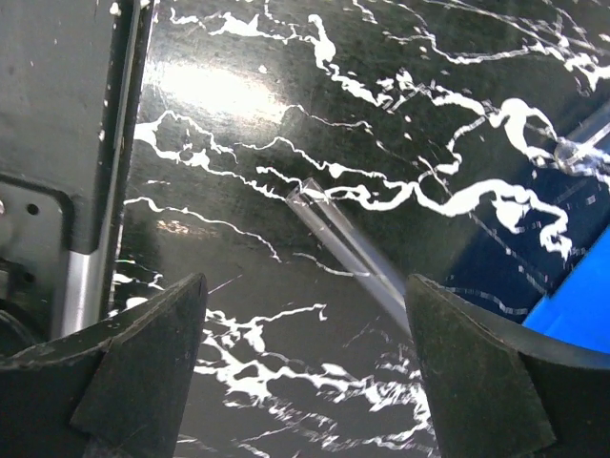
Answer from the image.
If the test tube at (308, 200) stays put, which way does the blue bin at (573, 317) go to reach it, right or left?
left

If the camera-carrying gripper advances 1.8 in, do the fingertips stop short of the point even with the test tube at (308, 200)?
yes

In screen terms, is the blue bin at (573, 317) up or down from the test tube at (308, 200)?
down

